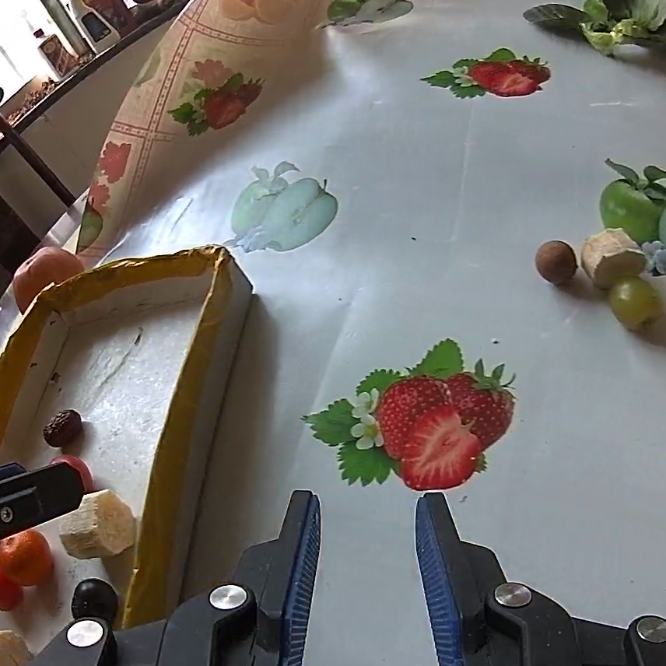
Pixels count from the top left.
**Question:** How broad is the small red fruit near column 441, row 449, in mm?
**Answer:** ~36 mm.

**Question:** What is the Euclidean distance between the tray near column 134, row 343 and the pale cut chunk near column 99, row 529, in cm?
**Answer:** ~14.7 cm.

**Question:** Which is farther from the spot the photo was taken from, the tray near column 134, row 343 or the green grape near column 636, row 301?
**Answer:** The tray.

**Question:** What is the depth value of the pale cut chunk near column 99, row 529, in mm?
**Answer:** ~198 mm.

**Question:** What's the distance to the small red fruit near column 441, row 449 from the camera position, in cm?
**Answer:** ~20.3 cm.

